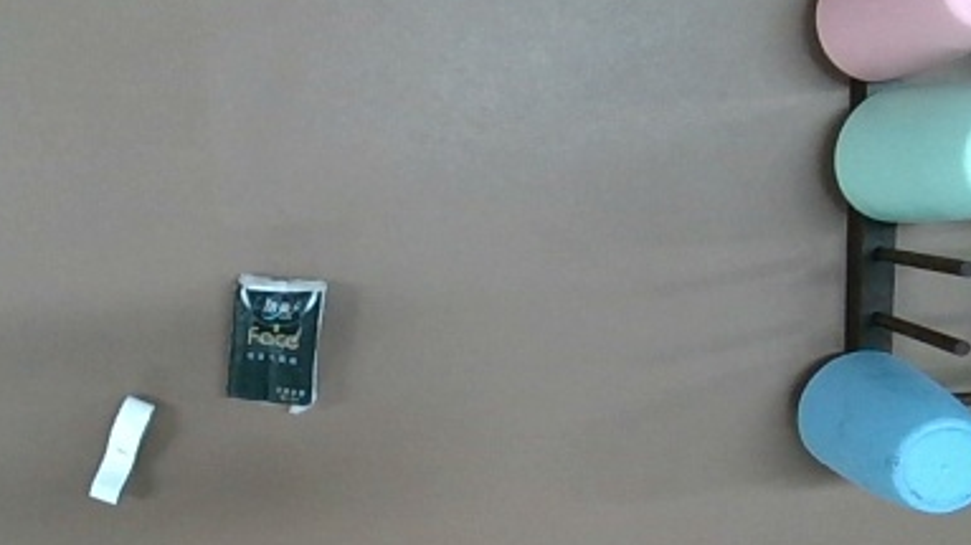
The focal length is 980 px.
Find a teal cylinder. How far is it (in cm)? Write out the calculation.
Position in the image: (926, 155)
Endpoints: (951, 87), (951, 219)
Size in pixels = 219 - 87 = 132 px
True size ~ 6.7 cm
Depth = focal length * true size / size in pixels = 980 * 6.7 / 132 = 49.7 cm
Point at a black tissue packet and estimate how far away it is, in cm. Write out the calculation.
Position in the image: (277, 310)
Endpoints: (270, 402), (281, 281)
Size in pixels = sqrt((281 - 270)**2 + (402 - 281)**2) = 121 px
True size ~ 7.4 cm
Depth = focal length * true size / size in pixels = 980 * 7.4 / 121 = 59.9 cm
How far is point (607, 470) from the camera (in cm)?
63.2
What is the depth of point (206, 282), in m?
0.61
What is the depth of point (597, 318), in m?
0.61
